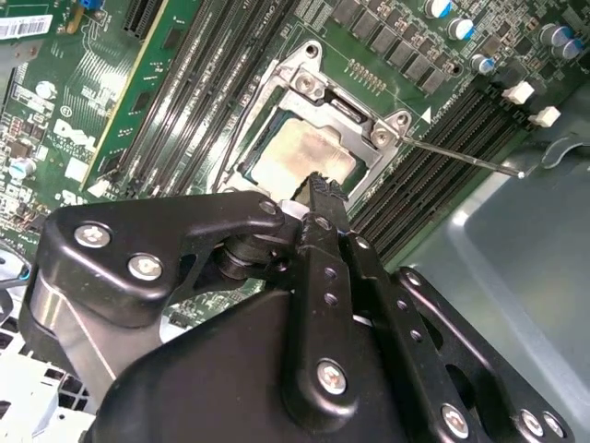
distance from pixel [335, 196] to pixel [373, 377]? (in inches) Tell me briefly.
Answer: 3.6 inches
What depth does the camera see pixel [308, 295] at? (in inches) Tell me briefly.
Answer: 3.1 inches from the camera.
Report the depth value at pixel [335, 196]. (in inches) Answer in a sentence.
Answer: That's 6.1 inches.
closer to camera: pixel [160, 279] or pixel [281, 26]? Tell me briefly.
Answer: Pixel [160, 279], by the look of it.
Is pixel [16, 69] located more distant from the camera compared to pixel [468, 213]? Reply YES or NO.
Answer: NO.
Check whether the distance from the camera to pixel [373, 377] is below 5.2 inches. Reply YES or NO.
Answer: YES.
